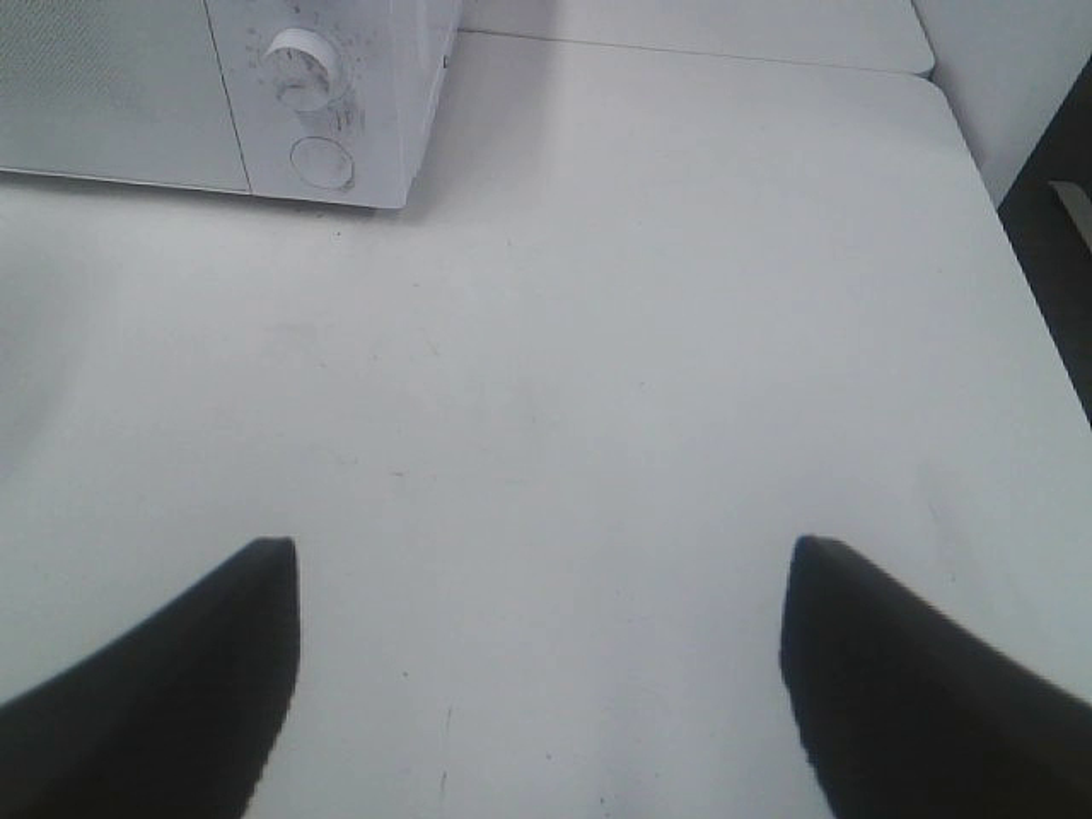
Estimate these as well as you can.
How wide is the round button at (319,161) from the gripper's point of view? 36 mm
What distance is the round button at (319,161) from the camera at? 493 mm
